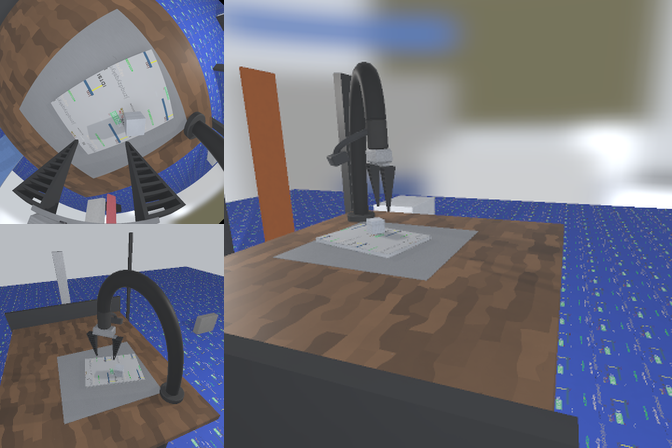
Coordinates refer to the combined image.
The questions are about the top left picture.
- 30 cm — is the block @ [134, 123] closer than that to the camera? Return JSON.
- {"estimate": true}
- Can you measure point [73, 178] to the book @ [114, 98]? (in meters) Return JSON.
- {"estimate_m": 0.375}
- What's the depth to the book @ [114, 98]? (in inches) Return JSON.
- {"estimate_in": 7.7}
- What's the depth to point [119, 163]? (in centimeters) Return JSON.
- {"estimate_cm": 28.2}
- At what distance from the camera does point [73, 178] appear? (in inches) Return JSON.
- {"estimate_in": 12.8}
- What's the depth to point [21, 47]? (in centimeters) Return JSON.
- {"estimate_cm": 14.5}
